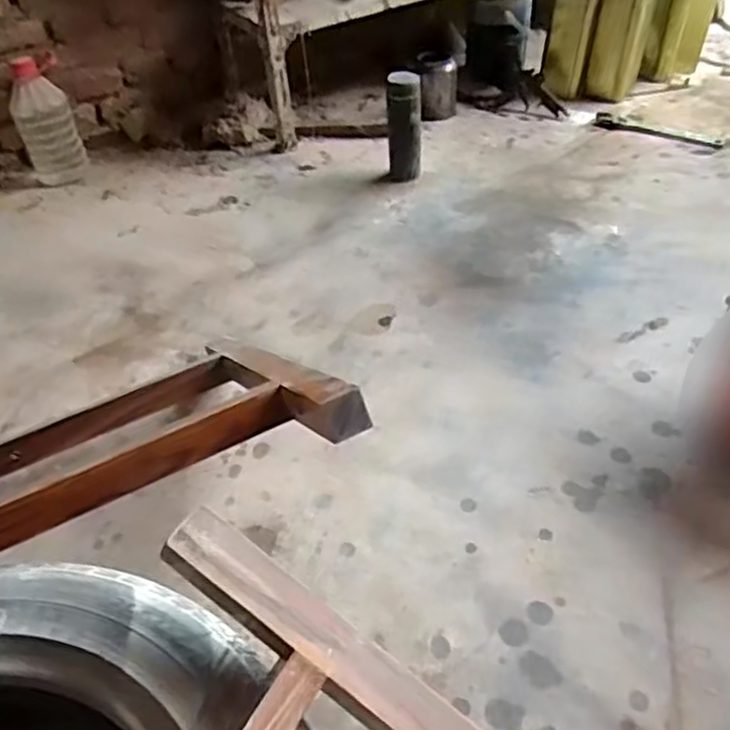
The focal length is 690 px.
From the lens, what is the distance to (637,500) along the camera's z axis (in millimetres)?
847

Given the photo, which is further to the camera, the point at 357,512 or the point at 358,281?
the point at 358,281

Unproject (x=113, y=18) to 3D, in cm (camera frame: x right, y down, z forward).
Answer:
(-54.1, -74.6, 148.5)

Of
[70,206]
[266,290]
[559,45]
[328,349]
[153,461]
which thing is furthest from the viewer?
[559,45]

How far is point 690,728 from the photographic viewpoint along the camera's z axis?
65.6 cm

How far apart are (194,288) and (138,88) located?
684 mm

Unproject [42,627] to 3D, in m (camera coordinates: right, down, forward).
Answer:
(-0.261, 0.212, 0.558)

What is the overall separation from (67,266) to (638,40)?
1.319 metres

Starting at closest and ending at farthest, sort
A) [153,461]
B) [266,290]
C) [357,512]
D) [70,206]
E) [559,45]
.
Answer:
[153,461] → [357,512] → [266,290] → [70,206] → [559,45]

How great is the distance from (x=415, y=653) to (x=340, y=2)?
1.325m

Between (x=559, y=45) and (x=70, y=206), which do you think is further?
(x=559, y=45)

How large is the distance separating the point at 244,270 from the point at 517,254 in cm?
48.8

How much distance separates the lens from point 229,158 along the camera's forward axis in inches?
61.52

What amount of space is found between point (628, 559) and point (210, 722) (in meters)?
0.509

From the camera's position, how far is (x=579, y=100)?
165.9 centimetres

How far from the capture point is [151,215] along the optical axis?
1.382m

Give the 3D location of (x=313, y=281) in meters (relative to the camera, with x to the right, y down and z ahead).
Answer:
(-0.090, -0.146, 1.205)

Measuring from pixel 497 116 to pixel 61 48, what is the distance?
0.969m

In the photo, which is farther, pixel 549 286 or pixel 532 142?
pixel 532 142

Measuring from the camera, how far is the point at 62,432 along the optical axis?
881mm

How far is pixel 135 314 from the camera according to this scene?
116.6 cm

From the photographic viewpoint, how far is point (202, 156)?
1.577 m

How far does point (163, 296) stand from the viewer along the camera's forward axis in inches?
46.83
